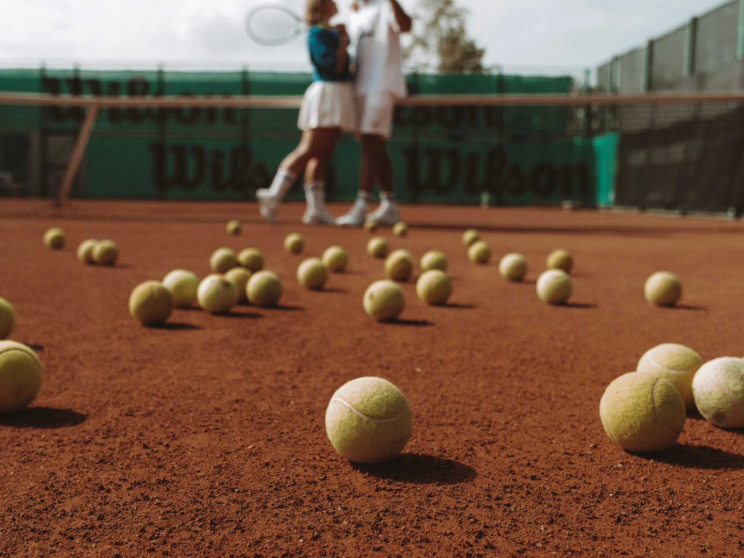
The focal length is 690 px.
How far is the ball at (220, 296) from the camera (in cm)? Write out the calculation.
Edges: (197, 293), (238, 293)
Physical span ≈ 6.8 cm
Apparent span = 238 - 197 = 41 px
Depth = focal length * physical span / apparent span = 690 * 6.8 / 41 = 114.4 cm
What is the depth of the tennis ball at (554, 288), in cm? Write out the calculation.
Edges: (536, 286), (572, 286)
Physical span ≈ 7.1 cm
Apparent span = 572 - 536 = 36 px
Depth = focal length * physical span / apparent span = 690 * 7.1 / 36 = 136.1 cm
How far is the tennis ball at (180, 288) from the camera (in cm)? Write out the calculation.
Edges: (180, 269), (180, 307)
Physical span ≈ 6.5 cm
Apparent span = 307 - 269 = 38 px
Depth = focal length * physical span / apparent span = 690 * 6.5 / 38 = 118.0 cm
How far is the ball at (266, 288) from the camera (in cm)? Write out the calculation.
Edges: (264, 269), (264, 306)
Physical span ≈ 6.9 cm
Apparent span = 306 - 269 = 37 px
Depth = focal length * physical span / apparent span = 690 * 6.9 / 37 = 128.7 cm
